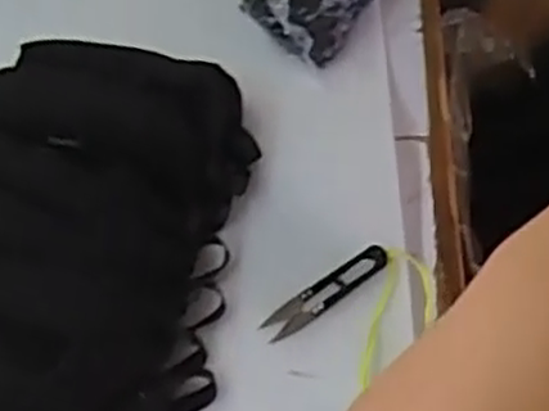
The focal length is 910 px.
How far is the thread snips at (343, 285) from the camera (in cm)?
64.8
